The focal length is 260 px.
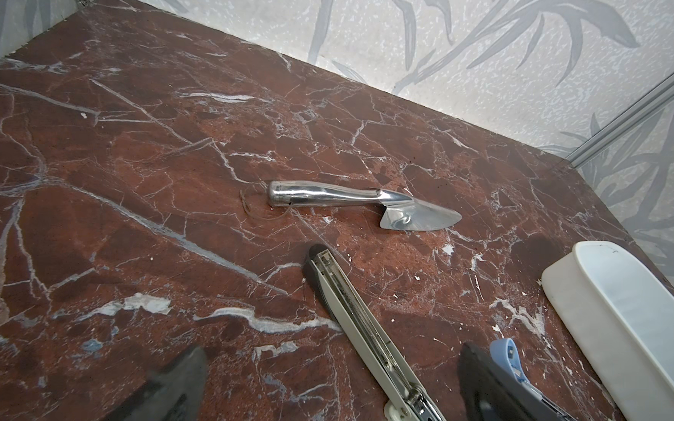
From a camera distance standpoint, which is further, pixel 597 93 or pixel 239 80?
pixel 597 93

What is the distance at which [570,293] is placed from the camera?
33.2 cm

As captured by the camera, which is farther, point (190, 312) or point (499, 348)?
point (499, 348)

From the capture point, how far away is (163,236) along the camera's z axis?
0.743 feet

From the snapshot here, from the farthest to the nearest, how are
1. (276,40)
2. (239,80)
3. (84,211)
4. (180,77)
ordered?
(276,40) > (239,80) > (180,77) > (84,211)

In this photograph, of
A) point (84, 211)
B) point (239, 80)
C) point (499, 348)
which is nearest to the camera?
point (84, 211)

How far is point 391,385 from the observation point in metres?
0.20

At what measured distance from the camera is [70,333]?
0.553 ft

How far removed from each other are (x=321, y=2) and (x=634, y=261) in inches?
25.22

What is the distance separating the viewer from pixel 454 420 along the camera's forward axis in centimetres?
22.8

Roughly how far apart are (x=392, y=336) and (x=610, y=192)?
83.7cm

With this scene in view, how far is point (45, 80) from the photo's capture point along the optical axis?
27.4 centimetres

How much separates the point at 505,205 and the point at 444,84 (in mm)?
306

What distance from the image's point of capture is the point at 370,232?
1.050 feet

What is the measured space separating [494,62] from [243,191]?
0.62m

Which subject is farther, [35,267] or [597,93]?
[597,93]

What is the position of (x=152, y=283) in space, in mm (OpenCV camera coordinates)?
(-150, 55, 203)

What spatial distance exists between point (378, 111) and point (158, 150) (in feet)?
1.25

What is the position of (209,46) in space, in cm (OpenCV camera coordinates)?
(-21.5, -25.7, 42.8)

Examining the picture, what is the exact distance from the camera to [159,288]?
0.20m

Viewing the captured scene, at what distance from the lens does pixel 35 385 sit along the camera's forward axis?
15.0 centimetres

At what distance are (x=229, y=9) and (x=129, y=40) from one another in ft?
0.65

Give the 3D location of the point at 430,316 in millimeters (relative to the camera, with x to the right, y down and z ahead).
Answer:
(101, 108, 282)
